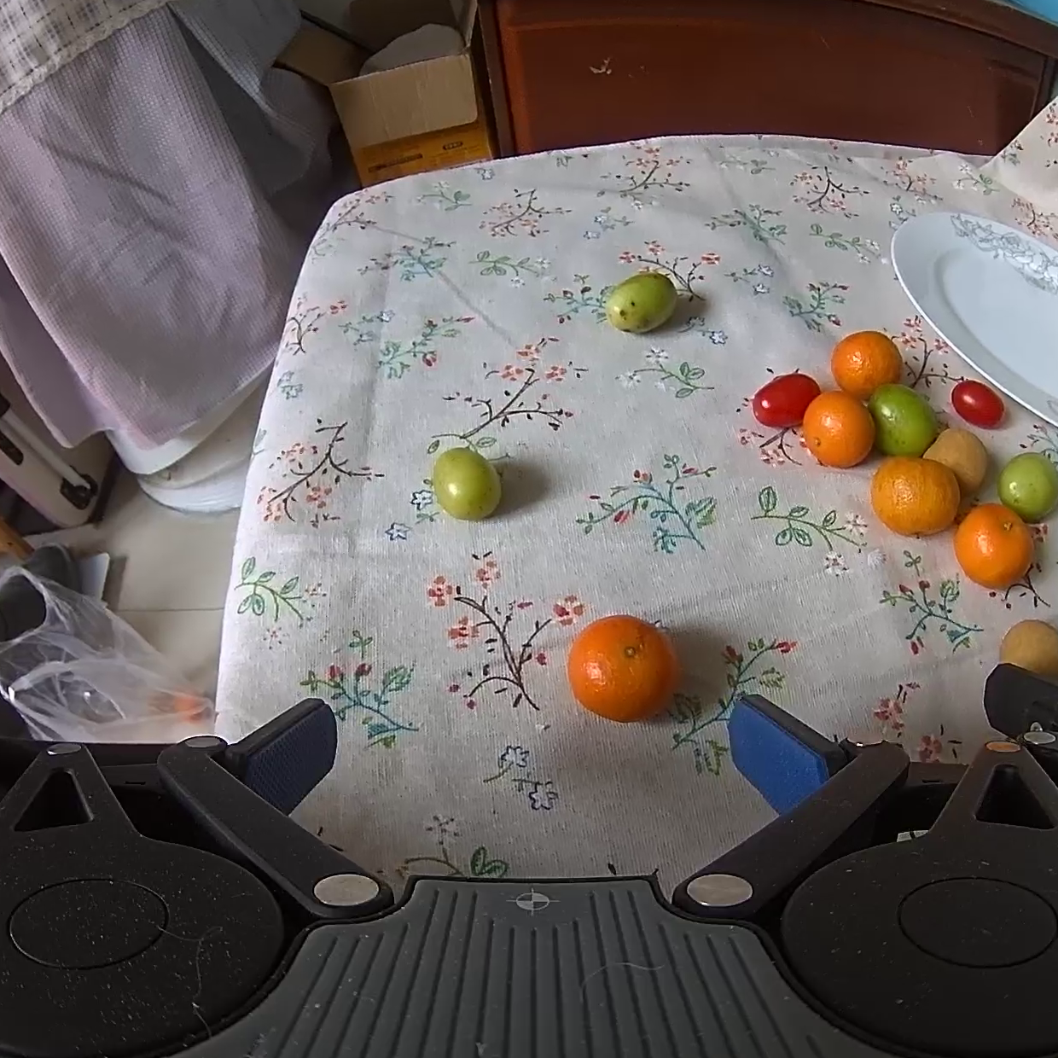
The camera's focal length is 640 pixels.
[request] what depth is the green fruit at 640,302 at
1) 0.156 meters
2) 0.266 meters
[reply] 2) 0.266 meters
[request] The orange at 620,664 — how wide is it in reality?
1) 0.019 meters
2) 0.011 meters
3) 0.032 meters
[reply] 3) 0.032 meters
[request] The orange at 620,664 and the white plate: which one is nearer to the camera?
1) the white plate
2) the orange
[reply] 2) the orange
